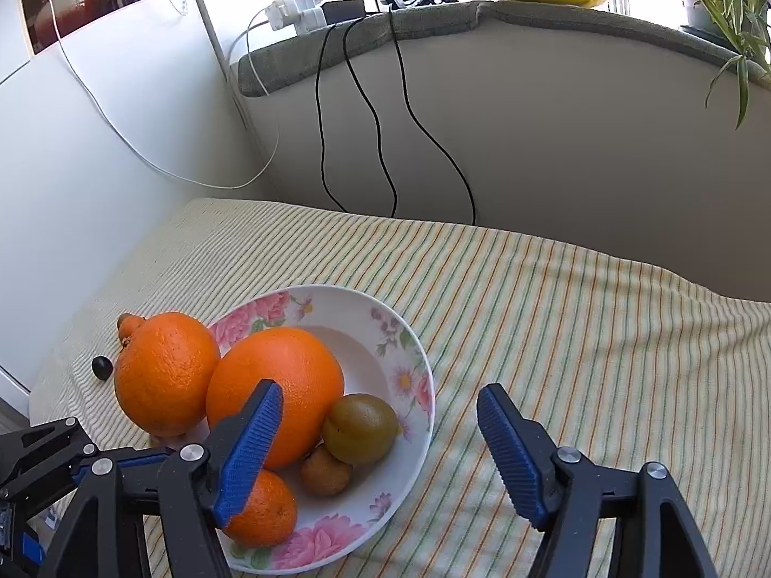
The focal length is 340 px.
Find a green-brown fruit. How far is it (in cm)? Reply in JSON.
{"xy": [360, 429], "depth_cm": 13.3}
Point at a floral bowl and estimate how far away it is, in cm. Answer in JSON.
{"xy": [418, 348], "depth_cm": 16.9}
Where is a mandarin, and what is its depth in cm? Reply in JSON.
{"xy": [261, 510], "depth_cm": 11.3}
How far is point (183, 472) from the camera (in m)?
0.062
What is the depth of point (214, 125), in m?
0.492
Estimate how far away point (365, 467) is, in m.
0.145
